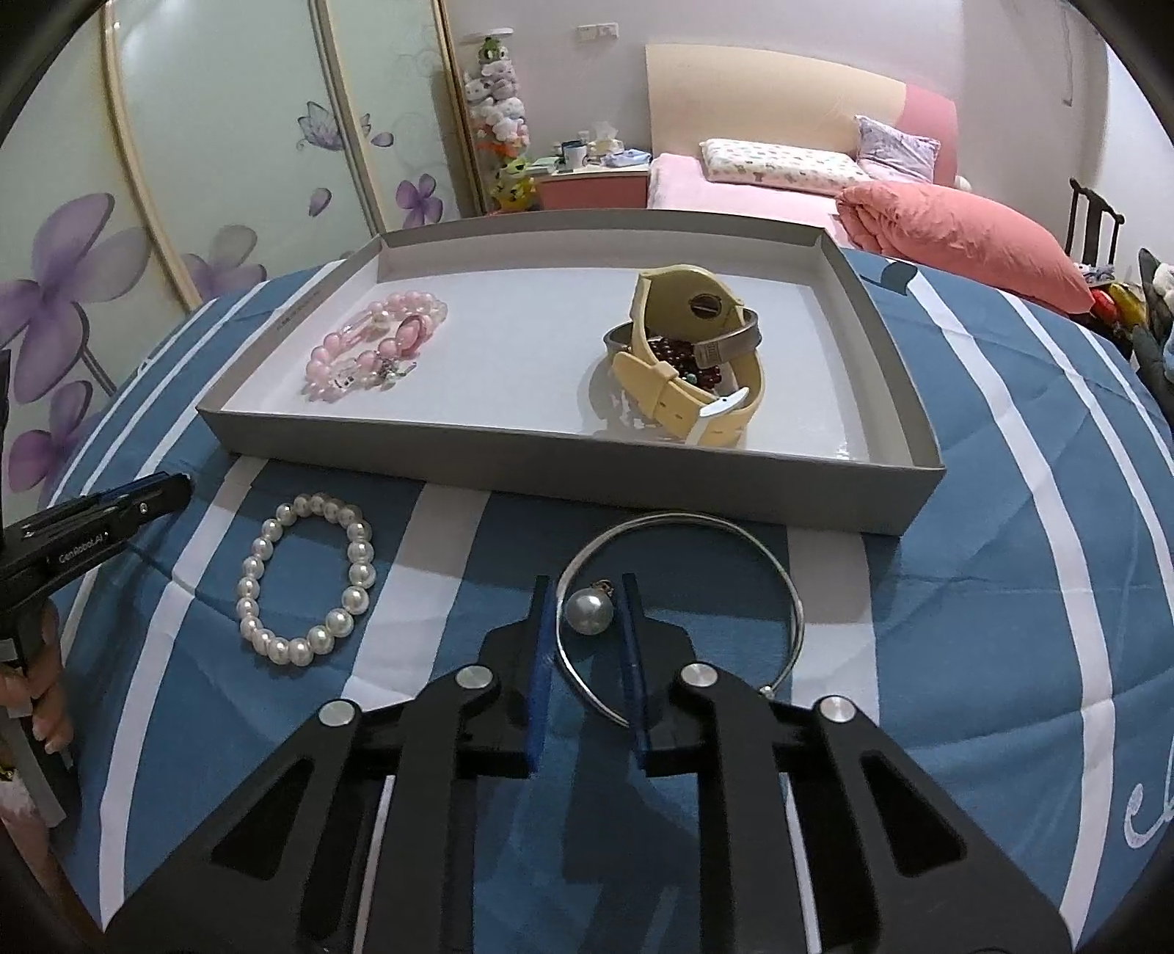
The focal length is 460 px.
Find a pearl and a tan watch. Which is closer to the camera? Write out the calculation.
Pearl: at (588, 610), depth ≈ 11.8 cm
Tan watch: at (682, 303), depth ≈ 17.9 cm
Depths: 11.8 < 17.9
Closer: pearl
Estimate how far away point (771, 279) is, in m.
0.24
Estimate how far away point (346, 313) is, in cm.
27.6
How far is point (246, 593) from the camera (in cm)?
13.4
